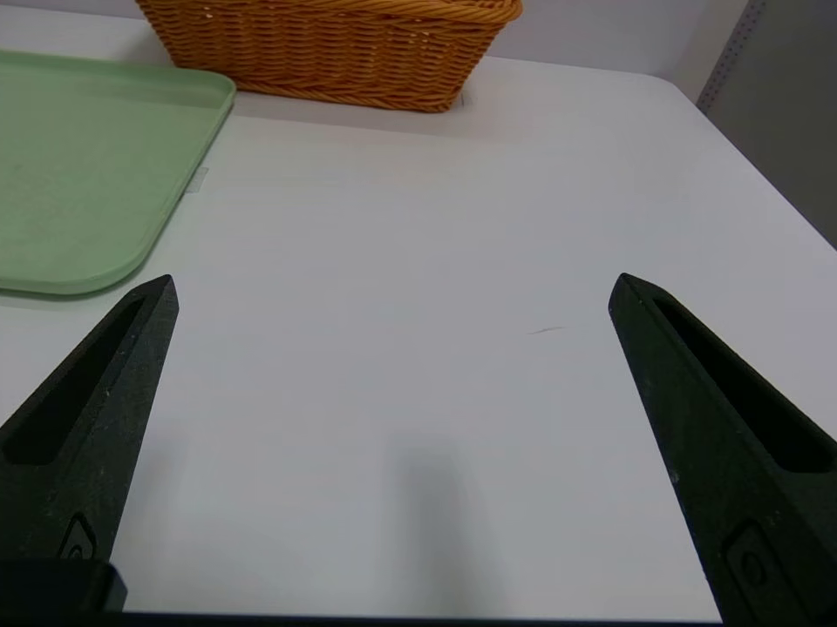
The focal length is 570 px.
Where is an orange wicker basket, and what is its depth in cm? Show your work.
Location: (378, 53)
Endpoints: (172, 55), (480, 55)
Size in pixels = 480 - 172 = 308 px
Real size ≈ 23.7 cm
Depth = focal length * real size / size in pixels = 570 * 23.7 / 308 = 43.9 cm
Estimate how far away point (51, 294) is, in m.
0.26
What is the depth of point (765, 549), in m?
0.07
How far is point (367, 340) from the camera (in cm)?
25.7
